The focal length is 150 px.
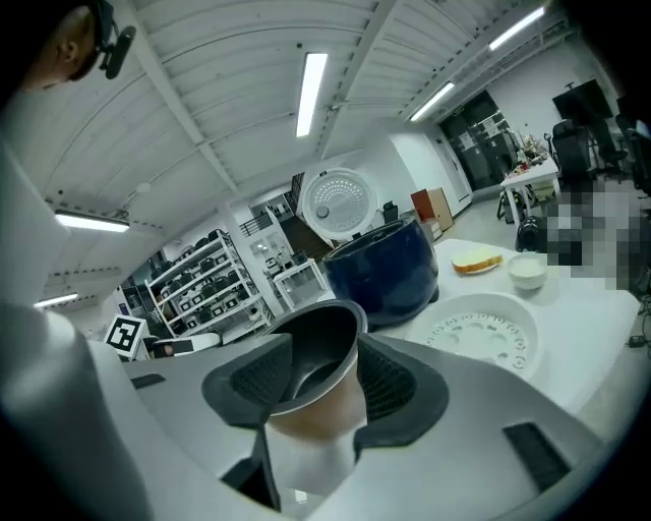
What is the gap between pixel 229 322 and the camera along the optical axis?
2900 millimetres

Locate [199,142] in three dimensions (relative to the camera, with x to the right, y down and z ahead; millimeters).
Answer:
(-1445, -1348, 1260)

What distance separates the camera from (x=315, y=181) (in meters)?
0.531

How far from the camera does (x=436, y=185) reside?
2879 millimetres

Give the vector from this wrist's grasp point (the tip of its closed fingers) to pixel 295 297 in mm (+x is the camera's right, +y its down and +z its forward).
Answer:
(-583, 805, 3107)

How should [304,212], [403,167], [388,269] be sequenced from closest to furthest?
[388,269] → [304,212] → [403,167]

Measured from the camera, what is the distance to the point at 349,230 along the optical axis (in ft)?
1.780

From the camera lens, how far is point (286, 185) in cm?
578.7

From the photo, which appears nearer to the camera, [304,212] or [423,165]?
[304,212]

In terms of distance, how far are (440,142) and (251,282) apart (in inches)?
236.96

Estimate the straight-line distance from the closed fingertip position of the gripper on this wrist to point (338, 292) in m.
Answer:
0.263

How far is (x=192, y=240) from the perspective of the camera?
3.982 meters

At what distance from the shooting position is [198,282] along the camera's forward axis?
258.6 cm

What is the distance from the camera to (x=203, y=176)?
2.049 metres

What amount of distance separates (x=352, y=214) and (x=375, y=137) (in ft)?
12.067

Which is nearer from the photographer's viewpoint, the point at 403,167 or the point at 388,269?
the point at 388,269

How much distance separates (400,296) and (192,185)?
3.279m

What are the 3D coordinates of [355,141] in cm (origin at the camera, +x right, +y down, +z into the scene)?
(82.0, -292.2, 330.8)

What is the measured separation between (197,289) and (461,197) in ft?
22.199

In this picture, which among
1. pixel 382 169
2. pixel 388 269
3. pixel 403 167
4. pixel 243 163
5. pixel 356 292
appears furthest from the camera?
pixel 382 169

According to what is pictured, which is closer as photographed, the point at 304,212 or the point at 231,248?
the point at 304,212

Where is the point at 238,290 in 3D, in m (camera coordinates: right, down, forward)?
(-1.595, 0.621, 2.665)

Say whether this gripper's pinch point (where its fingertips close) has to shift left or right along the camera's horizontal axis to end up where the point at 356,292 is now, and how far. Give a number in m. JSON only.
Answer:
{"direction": "right", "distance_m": 0.078}

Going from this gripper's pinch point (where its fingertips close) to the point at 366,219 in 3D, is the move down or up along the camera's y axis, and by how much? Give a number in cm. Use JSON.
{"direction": "up", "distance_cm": 19.2}

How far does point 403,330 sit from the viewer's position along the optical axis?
308 millimetres

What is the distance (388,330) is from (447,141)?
5754 millimetres

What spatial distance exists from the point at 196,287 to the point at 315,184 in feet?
11.819
